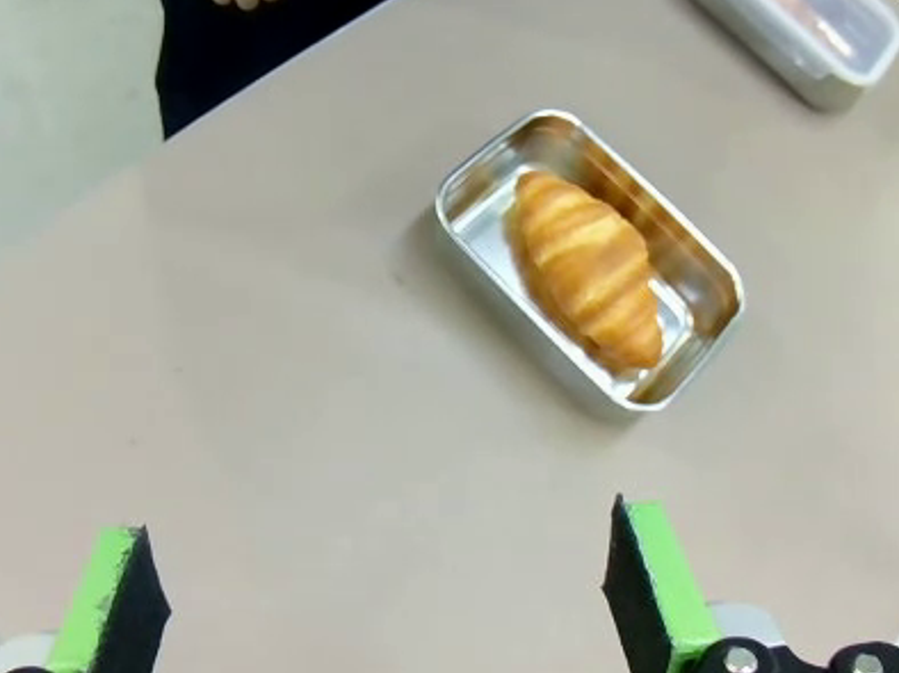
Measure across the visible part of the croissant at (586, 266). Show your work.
Physical size ≈ 13.1 cm
Edges: (515, 195), (661, 340)
Size in pixels = √((661 - 515)² + (340 - 195)²) = 206 px
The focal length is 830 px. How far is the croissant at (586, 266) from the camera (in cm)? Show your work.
Depth = focal length · physical size / size in pixels = 830 · 13.1 / 206 = 52.8 cm
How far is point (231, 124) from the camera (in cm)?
54.1
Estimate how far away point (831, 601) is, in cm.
47.0
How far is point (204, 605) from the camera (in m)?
0.426
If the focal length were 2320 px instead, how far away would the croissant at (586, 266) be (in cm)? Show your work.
Depth = focal length · physical size / size in pixels = 2320 · 13.1 / 206 = 147.5 cm
